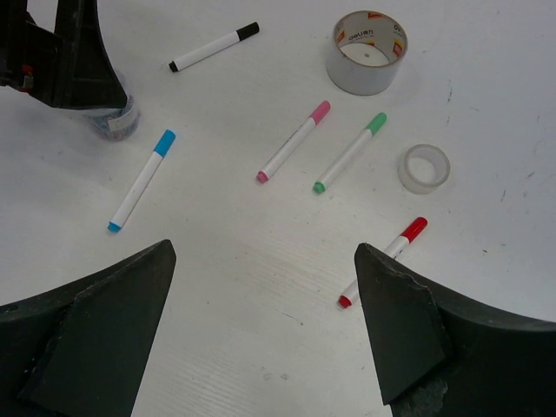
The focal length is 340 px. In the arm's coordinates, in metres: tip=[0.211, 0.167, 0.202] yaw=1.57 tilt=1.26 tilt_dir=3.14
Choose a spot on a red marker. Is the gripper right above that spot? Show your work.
Red marker: at (350, 295)
Going straight down, the gripper lands at: (271, 301)
Offset right in the picture ≈ 0.076 m
Offset up in the picture ≈ 0.006 m
Picture right, in the arm's axes = (cos(yaw), sin(yaw)) = (cos(1.57), sin(1.57)) = (0.001, 1.000)
Picture up, in the arm's axes = (-sin(yaw), cos(yaw)) = (-1.000, 0.001)
Move = offset right × picture right + offset up × picture up = 0.076 × (0.001, 1.000) + 0.006 × (-1.000, 0.001) = (-0.006, 0.076) m
Target = tip + move = (0.211, 0.167) + (-0.006, 0.076) = (0.205, 0.243) m
Distance to move = √((-0.006)² + 0.076²) = 0.076 m
Lined up (within 0.02 m)? 0.076 ≥ 0.02, so no
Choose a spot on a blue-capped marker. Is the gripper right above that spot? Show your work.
Blue-capped marker: at (124, 210)
Going straight down, the gripper lands at: (271, 301)
Offset right in the picture ≈ -0.150 m
Offset up in the picture ≈ 0.088 m
Picture right, in the arm's axes = (cos(yaw), sin(yaw)) = (cos(1.57), sin(1.57)) = (0.001, 1.000)
Picture up, in the arm's axes = (-sin(yaw), cos(yaw)) = (-1.000, 0.001)
Move = offset right × picture right + offset up × picture up = -0.150 × (0.001, 1.000) + 0.088 × (-1.000, 0.001) = (-0.088, -0.150) m
Target = tip + move = (0.211, 0.167) + (-0.088, -0.150) = (0.123, 0.017) m
Distance to move = √((-0.088)² + (-0.150)²) = 0.174 m
Lined up (within 0.02 m)? 0.174 ≥ 0.02, so no
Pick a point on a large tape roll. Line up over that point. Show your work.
Large tape roll: at (367, 28)
Going straight down, the gripper lands at: (271, 301)
Offset right in the picture ≈ 0.112 m
Offset up in the picture ≈ 0.315 m
Picture right, in the arm's axes = (cos(yaw), sin(yaw)) = (cos(1.57), sin(1.57)) = (0.001, 1.000)
Picture up, in the arm's axes = (-sin(yaw), cos(yaw)) = (-1.000, 0.001)
Move = offset right × picture right + offset up × picture up = 0.112 × (0.001, 1.000) + 0.315 × (-1.000, 0.001) = (-0.315, 0.112) m
Target = tip + move = (0.211, 0.167) + (-0.315, 0.112) = (-0.104, 0.279) m
Distance to move = √((-0.315)² + 0.112²) = 0.334 m
Lined up before moving (within 0.02 m)? 0.334 ≥ 0.02, so no
